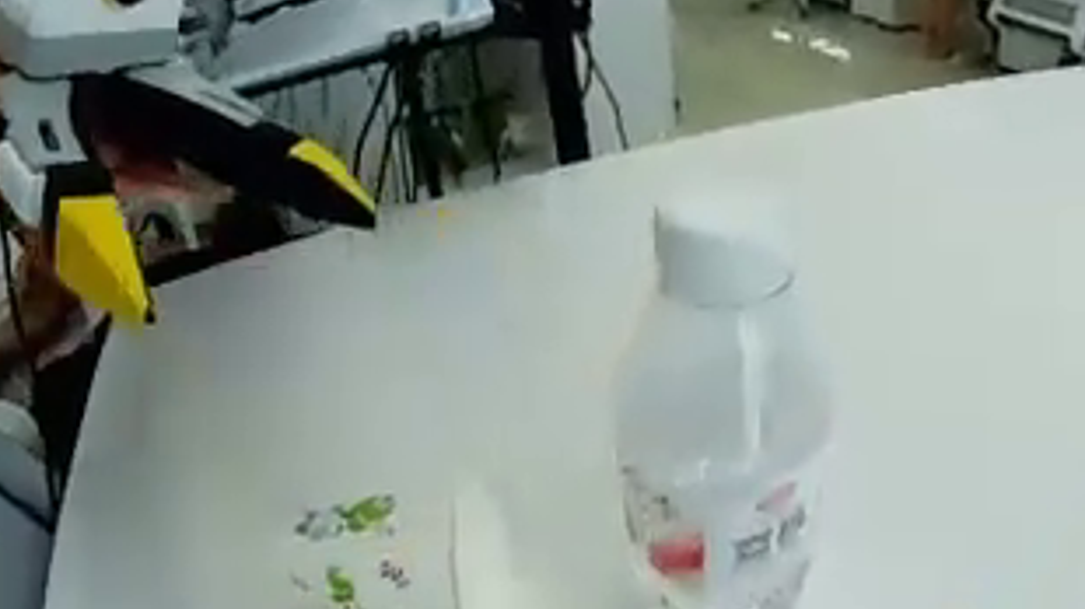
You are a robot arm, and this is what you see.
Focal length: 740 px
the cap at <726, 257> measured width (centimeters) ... 2.9
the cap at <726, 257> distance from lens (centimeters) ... 15.3
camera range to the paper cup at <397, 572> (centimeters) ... 22.9
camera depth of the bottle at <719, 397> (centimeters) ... 16.9
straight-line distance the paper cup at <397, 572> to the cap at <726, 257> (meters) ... 0.153
